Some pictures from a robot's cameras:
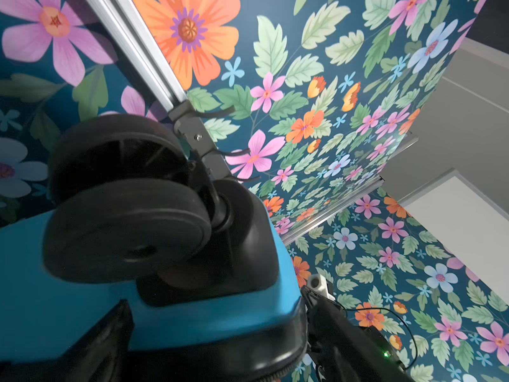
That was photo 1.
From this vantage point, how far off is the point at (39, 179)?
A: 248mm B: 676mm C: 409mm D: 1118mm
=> A: 248mm
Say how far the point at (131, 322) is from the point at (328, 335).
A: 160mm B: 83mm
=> B: 83mm
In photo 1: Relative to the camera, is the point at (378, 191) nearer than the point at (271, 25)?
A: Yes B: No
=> B: No
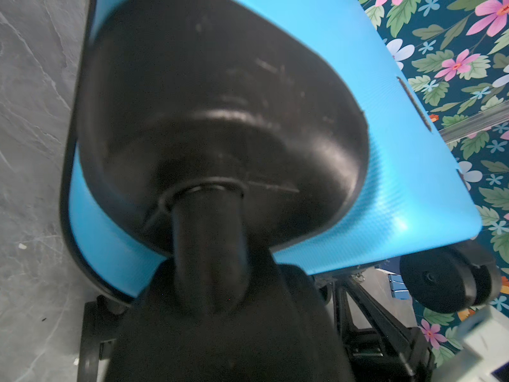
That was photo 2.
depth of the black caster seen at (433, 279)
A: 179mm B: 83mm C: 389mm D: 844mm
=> A: 179mm
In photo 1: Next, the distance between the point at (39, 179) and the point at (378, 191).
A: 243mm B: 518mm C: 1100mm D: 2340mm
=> C: 1100mm
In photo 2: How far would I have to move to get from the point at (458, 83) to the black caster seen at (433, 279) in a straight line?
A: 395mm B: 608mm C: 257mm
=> B: 608mm
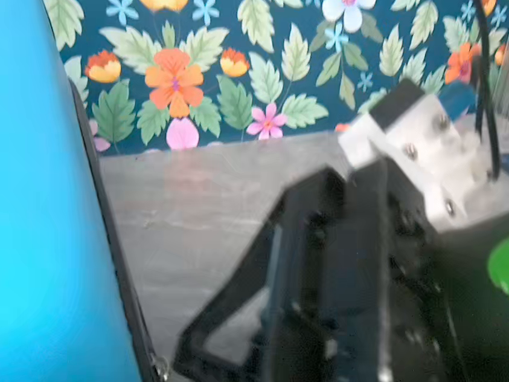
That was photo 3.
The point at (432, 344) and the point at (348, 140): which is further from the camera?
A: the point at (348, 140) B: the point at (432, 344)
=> A: the point at (348, 140)
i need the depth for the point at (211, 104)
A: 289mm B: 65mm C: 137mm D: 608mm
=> D: 608mm
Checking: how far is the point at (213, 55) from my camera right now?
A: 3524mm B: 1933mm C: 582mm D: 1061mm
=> C: 582mm
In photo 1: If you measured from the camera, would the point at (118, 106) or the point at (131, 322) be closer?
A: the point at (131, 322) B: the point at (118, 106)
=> A: the point at (131, 322)
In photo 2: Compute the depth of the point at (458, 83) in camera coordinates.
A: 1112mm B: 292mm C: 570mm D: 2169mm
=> C: 570mm
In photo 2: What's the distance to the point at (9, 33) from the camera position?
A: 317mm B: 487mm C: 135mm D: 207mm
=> D: 207mm
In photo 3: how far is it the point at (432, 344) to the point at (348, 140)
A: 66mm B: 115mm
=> B: 115mm
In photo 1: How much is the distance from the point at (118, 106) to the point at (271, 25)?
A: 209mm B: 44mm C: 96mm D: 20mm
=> A: 209mm
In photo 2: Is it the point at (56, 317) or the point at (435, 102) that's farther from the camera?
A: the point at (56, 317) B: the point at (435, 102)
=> B: the point at (435, 102)
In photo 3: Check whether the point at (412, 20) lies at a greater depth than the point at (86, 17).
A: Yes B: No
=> A: Yes
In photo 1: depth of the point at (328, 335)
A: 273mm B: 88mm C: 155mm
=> B: 88mm
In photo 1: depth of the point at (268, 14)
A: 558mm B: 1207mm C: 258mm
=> C: 258mm
